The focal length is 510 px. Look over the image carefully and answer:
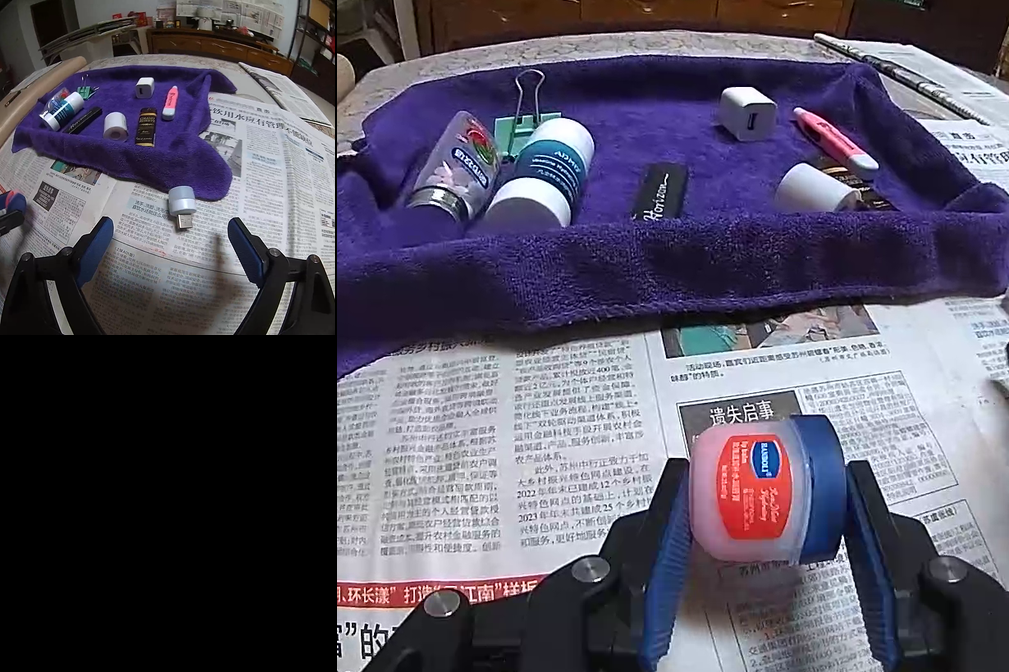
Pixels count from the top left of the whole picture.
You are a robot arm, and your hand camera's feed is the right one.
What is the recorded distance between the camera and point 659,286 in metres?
0.185

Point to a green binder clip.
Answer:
[525,123]

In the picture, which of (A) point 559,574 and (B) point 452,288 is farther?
(B) point 452,288

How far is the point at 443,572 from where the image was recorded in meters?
0.127

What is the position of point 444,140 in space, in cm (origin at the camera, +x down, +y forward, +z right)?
(-9.4, 21.6, -11.6)

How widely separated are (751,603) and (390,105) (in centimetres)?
33.9

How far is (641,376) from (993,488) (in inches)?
5.23

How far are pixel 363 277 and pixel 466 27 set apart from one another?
2025 mm

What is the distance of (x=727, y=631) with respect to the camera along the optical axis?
0.120 metres

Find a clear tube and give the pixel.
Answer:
(456,161)

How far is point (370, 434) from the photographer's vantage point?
0.156 m

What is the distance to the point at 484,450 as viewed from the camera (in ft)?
0.508

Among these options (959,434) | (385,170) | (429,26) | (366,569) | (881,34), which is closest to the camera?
(366,569)

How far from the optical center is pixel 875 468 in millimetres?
153

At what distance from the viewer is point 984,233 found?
0.197 meters

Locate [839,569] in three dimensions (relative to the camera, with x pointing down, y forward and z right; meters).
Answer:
(0.069, 0.131, 0.047)

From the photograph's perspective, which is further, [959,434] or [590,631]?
[959,434]

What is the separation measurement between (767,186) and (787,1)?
2.048 m

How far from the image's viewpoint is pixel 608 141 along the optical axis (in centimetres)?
28.6
